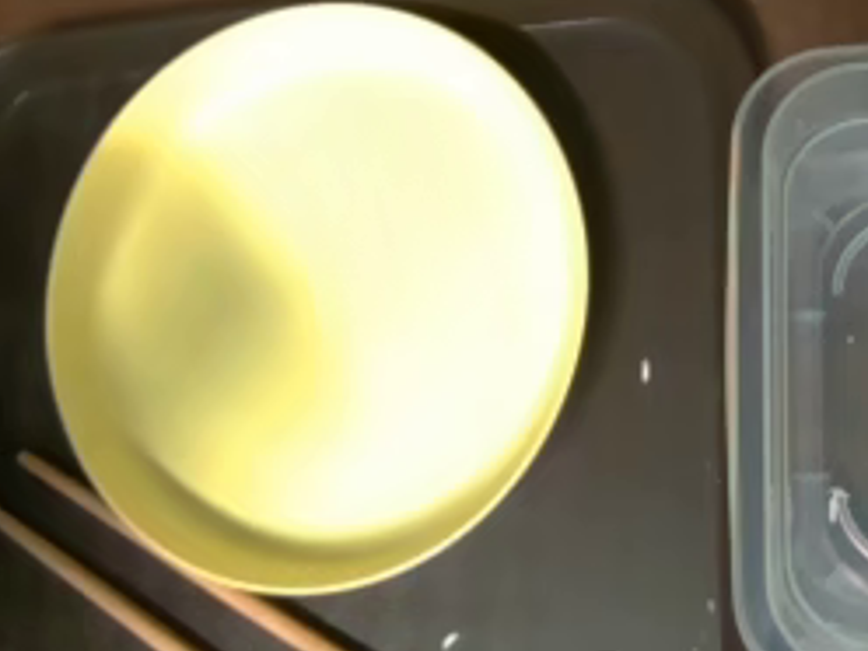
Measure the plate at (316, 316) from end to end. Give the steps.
Real size ≈ 18.7 cm
Edges: (316, 5), (316, 589)
Size in the image = 589 - 5 = 584 px
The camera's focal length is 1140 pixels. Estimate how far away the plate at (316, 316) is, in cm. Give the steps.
Distance = focal length · real size / size in the image = 1140 · 18.7 / 584 = 36.5 cm
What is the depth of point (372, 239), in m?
0.371
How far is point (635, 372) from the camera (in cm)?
34.1
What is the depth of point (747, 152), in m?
0.236
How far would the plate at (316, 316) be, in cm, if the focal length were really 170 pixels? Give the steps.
Distance = focal length · real size / size in the image = 170 · 18.7 / 584 = 5.4 cm
